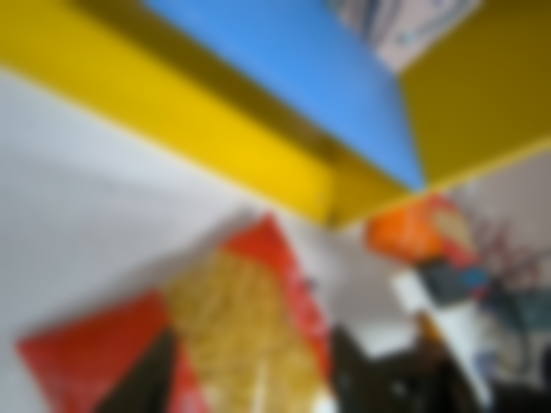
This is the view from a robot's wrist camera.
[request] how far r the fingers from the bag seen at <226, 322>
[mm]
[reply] 106 millimeters
